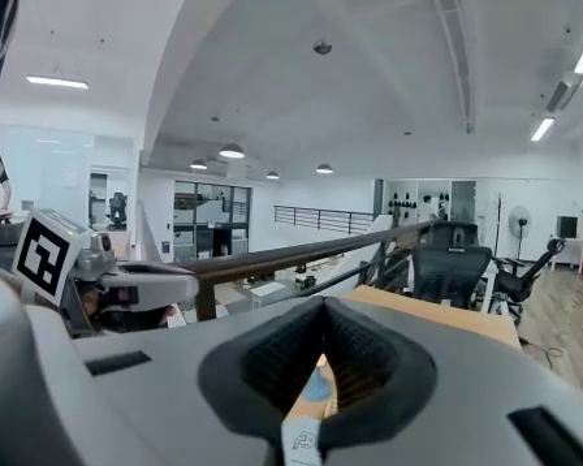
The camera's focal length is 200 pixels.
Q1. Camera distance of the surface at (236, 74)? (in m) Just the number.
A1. 2.66

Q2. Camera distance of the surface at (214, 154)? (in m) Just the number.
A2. 5.95

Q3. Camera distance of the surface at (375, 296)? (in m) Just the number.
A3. 0.95

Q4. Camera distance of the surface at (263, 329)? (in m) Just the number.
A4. 0.08

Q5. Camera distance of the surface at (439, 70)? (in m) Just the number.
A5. 1.85

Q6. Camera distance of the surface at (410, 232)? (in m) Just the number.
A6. 1.98

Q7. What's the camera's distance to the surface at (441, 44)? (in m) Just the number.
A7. 1.37

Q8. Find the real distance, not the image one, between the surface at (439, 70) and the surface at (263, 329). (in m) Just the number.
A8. 3.78

